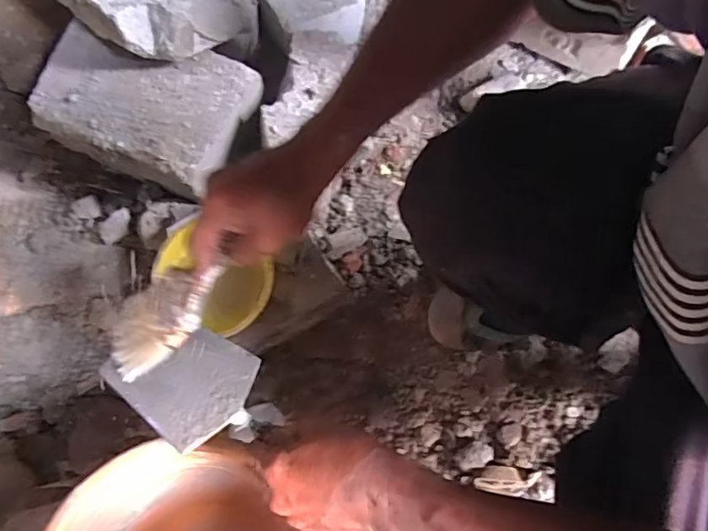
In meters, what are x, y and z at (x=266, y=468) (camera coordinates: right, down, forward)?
(-0.063, 0.146, 0.394)

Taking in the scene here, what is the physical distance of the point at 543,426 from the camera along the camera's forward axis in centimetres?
68.5

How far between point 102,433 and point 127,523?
0.183 m

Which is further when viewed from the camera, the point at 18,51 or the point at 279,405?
the point at 18,51

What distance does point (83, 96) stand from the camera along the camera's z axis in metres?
0.743

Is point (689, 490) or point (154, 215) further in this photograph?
point (154, 215)

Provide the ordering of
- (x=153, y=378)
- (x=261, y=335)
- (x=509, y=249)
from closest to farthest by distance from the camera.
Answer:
(x=509, y=249)
(x=153, y=378)
(x=261, y=335)

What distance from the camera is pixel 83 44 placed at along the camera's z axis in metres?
0.767

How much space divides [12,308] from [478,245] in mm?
689

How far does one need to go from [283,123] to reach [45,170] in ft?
1.241

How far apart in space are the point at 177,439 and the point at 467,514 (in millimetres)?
222

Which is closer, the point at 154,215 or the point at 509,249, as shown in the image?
the point at 509,249

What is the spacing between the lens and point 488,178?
0.337m

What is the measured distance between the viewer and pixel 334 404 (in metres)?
0.724

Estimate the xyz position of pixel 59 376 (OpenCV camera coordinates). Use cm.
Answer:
(-39.3, 14.8, 72.9)

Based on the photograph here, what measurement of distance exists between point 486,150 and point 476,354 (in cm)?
43.0

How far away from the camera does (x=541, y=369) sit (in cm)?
70.0

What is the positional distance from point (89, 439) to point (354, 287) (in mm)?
396

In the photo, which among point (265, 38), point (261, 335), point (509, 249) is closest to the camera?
point (509, 249)

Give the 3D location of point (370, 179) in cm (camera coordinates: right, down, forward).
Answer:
(2.4, -12.7, 81.1)

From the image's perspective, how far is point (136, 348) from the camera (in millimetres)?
472

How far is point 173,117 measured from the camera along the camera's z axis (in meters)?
0.736

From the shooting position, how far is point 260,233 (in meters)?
0.398
